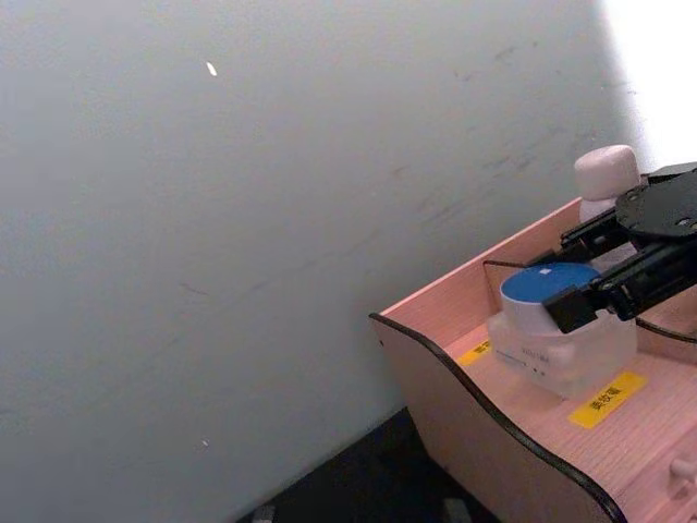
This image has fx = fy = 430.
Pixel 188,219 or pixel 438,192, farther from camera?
Pixel 438,192 is more distant.

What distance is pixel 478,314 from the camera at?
That's 36.8 centimeters.

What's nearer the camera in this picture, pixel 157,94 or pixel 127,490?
Pixel 157,94.

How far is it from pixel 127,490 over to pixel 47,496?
About 6.1 centimeters.

